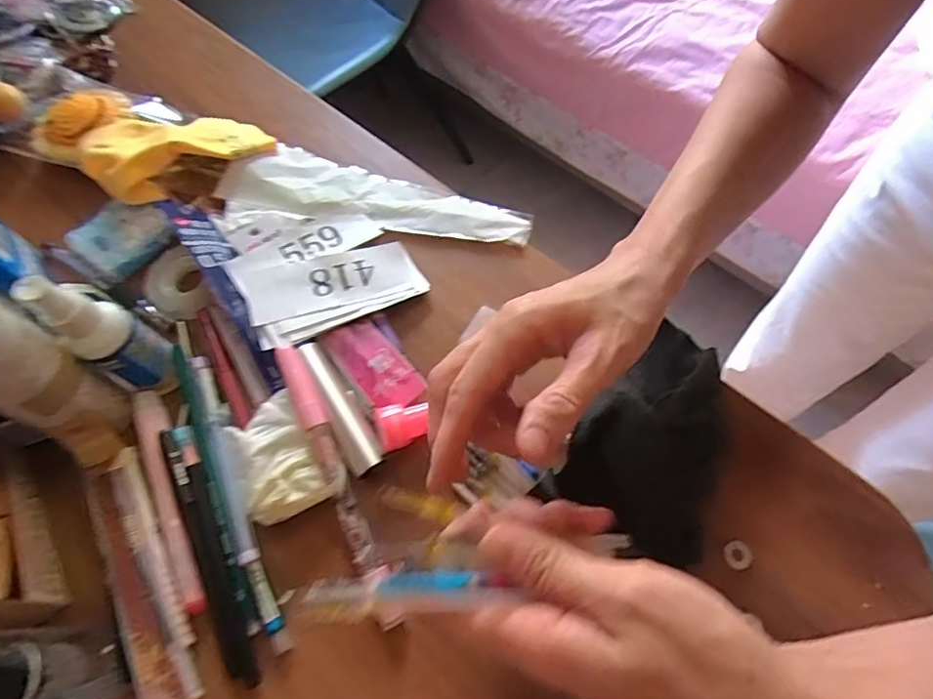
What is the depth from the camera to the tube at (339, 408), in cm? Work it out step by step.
Edge pixels: (315, 343), (370, 470)
Actual size across the view ≈ 8.6 cm
Apparent size = √((370 − 315)² + (470 − 343)²) = 138 px
Focal length ≈ 550 px
Distance from the camera = focal length × actual size / apparent size = 550 × 8.6 / 138 = 34.3 cm
